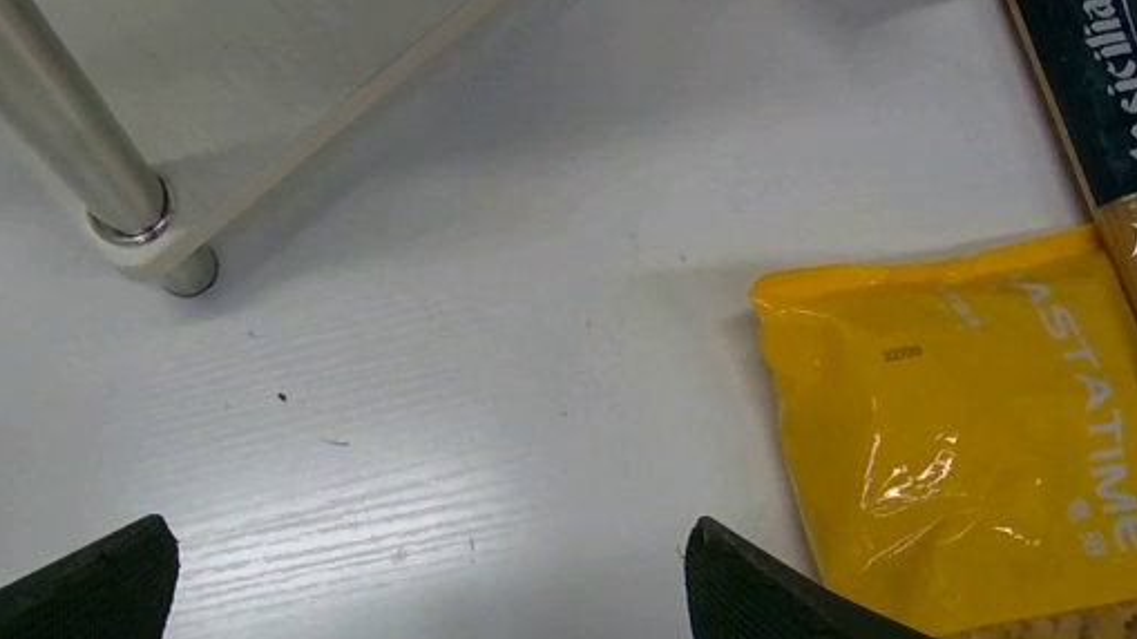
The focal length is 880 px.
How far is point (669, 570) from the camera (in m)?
0.353
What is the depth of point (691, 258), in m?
0.375
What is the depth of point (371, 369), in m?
0.363
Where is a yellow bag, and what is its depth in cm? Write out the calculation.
Pixel: (979, 414)
Edges: (946, 262), (1013, 620)
Apparent span = sqrt((1013 - 946)^2 + (620 - 262)^2) = 364 px
True span: about 14.2 cm
Distance from the camera = focal length * true span / apparent span = 880 * 14.2 / 364 = 34.3 cm
